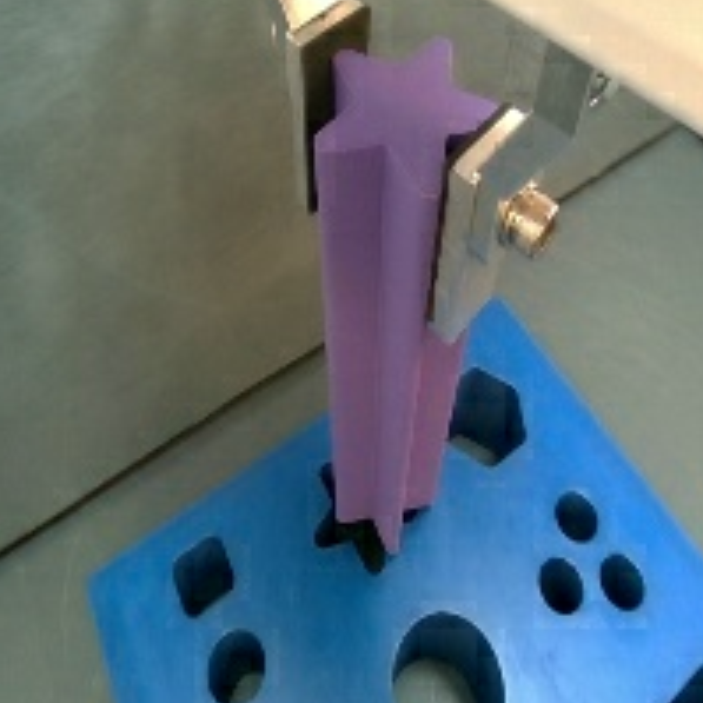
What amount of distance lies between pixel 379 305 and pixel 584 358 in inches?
9.51

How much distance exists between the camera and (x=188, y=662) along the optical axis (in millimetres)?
217

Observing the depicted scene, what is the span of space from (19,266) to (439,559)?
0.230 metres

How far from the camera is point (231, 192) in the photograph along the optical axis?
12.42 inches

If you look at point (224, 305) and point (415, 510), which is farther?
point (224, 305)

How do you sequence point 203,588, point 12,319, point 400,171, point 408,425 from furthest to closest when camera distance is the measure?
point 12,319, point 203,588, point 408,425, point 400,171

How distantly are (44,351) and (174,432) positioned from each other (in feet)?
0.243

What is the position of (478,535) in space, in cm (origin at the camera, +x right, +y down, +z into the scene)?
(5.6, 6.0, 24.1)

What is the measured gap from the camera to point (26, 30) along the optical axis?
0.886 ft

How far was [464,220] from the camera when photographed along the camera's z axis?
0.116 metres

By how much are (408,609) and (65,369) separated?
0.197 metres

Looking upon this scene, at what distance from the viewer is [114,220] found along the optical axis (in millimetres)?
292

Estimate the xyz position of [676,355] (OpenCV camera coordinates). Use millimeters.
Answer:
(207, 2, 349)

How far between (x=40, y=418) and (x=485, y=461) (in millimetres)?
238

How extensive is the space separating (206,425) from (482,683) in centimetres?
18.3

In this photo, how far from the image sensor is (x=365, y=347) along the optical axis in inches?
6.36

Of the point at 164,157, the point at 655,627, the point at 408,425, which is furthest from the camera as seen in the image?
the point at 164,157

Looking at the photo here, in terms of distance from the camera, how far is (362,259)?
0.142m

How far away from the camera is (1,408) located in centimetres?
27.7

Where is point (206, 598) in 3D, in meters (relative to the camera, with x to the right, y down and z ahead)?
(-0.068, 0.087, 0.260)

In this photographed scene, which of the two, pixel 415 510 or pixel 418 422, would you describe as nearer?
pixel 418 422

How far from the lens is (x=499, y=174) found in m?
0.108
